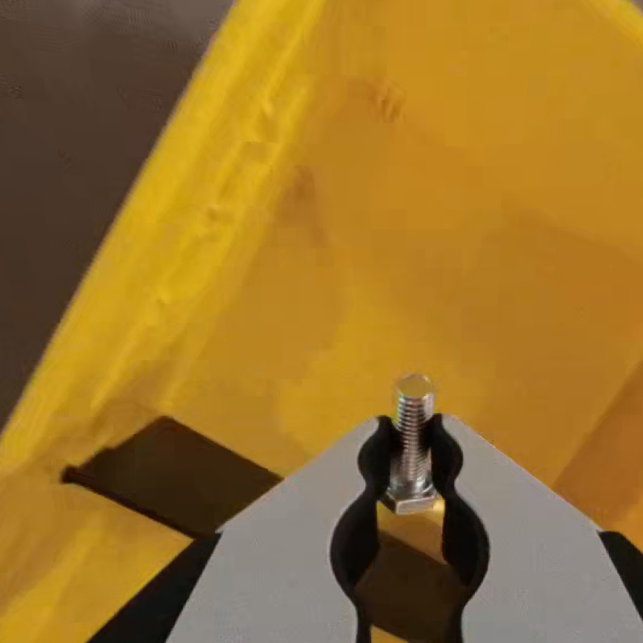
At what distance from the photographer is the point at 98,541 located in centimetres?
22.8

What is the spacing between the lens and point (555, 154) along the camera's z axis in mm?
176

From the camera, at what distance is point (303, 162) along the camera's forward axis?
0.716ft

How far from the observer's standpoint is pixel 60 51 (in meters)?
0.221

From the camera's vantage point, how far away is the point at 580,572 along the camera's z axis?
0.250ft

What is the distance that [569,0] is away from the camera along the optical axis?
125mm

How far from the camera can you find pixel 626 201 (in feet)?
0.564

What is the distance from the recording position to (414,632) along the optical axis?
0.525 feet
